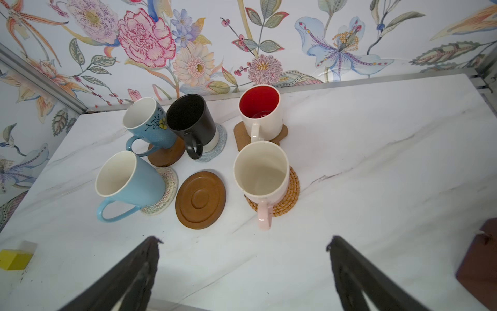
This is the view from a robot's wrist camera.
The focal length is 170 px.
Gripper needs clearance from the golden rattan coaster at pixel [285, 205]. Right or left?
Answer:
Left
which way does the cup need to move to get to the golden rattan coaster at pixel [285, 205]? left or right?
Answer:
Right
Say the robot moves its gripper 30 centimetres forward in the direction it's pointing. Would the fingertips end up past where they'd be level with the golden rattan coaster at pixel [285, 205]? Answer yes or no.
Answer:
Yes
